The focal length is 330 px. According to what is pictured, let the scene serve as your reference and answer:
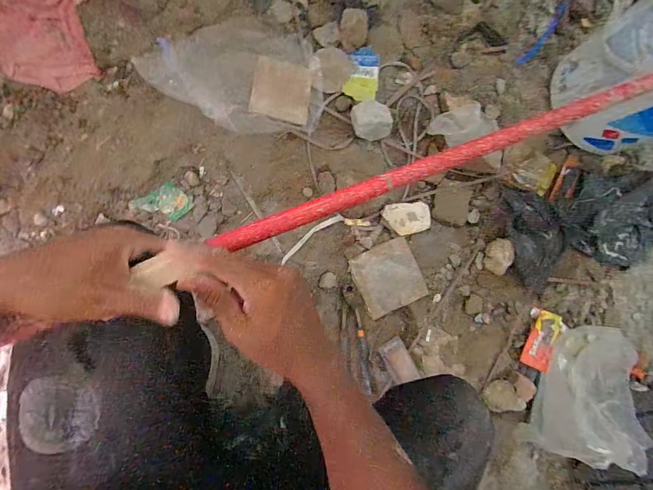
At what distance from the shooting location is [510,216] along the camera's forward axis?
712 mm

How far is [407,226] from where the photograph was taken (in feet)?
2.303

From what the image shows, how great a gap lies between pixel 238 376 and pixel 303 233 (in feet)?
1.202

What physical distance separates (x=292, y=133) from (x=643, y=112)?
0.674 metres

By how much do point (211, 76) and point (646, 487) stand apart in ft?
3.671

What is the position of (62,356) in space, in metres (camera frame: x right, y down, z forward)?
(-0.231, 0.097, 0.287)

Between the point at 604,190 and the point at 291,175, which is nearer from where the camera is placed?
the point at 291,175

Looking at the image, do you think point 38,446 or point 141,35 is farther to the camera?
point 141,35

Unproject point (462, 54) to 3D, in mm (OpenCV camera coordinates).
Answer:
(311, -435, 749)

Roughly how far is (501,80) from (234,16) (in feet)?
1.954

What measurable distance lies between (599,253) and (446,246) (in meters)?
0.382

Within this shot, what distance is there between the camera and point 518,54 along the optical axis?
75.9cm

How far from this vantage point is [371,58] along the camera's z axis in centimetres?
70.4

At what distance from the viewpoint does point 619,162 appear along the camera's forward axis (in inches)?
30.14

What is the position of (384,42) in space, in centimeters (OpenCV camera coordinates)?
(12.7, -43.9, 71.2)

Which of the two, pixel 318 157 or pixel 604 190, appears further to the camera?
pixel 604 190

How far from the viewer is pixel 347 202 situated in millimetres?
302

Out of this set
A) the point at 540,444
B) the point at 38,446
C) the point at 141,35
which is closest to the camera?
the point at 38,446

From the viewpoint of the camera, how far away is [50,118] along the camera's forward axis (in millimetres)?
584

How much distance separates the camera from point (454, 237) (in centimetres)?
72.4

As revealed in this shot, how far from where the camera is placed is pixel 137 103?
0.603 m

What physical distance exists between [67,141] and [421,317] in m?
0.760

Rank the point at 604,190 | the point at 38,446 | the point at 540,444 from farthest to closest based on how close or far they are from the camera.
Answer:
1. the point at 604,190
2. the point at 540,444
3. the point at 38,446
